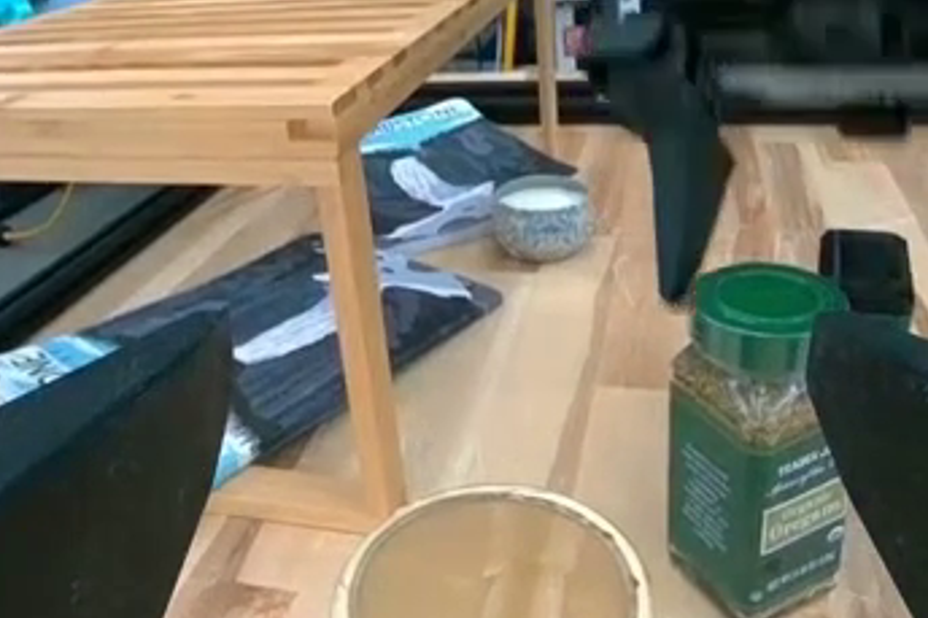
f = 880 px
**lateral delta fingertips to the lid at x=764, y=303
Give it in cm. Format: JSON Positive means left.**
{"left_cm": -8.1}

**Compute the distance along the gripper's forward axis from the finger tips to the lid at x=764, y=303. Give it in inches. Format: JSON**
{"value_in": 5.0}

